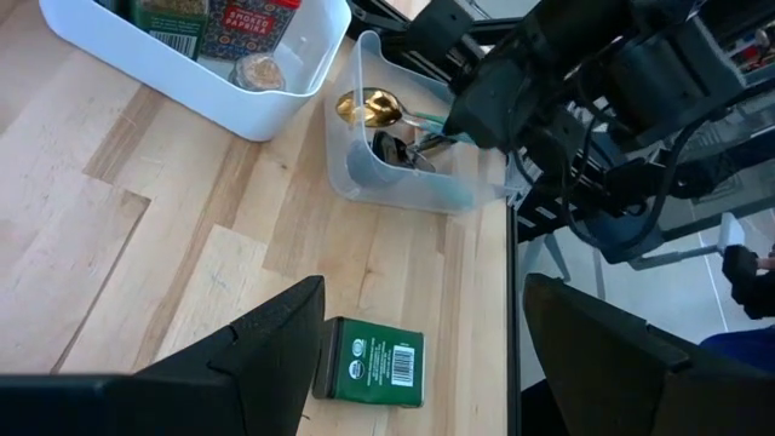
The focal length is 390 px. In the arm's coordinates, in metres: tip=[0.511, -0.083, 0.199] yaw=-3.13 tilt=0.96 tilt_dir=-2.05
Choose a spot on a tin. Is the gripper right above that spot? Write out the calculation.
Tin: at (371, 361)
Going straight down, the gripper lands at: (232, 362)
Error right in the picture ≈ 0.093 m
Error up in the picture ≈ 0.005 m
Picture right, in the arm's axes = (cos(yaw), sin(yaw)) = (cos(-3.13), sin(-3.13)) = (-1.000, -0.012)
Picture up, in the arm's axes = (-sin(yaw), cos(yaw)) = (0.012, -1.000)
Move = error right × picture right + error up × picture up = 0.093 × (-1.000, -0.012) + 0.005 × (0.012, -1.000) = (-0.093, -0.006) m
New position = tip + move = (0.511, -0.083) + (-0.093, -0.006) = (0.418, -0.089) m
Distance to move = √((-0.093)² + (-0.006)²) = 0.093 m
Lined up (within 0.02 m)? 0.093 ≥ 0.02, so no
